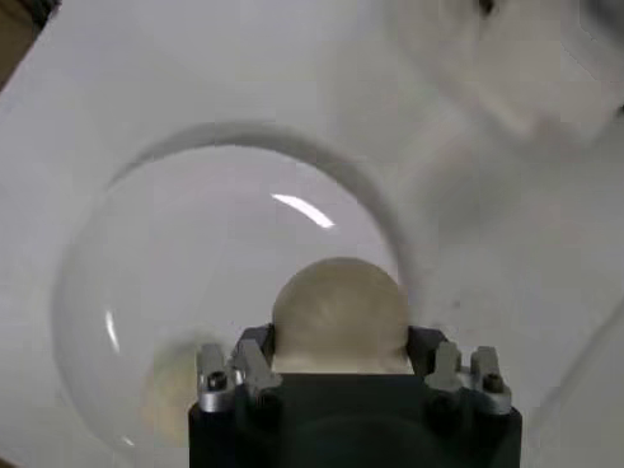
The distance from the camera to point column 597, row 162 is sixteen inches.
Of the two, point column 52, row 174 and point column 548, row 321, the one nearest the camera is point column 52, row 174.
From the viewpoint of this photo, point column 69, row 274 is fourteen inches away.
In camera coordinates, point column 14, row 331 has a depth of fifteen inches.
Point column 108, row 374 has a depth from the camera of sixteen inches.
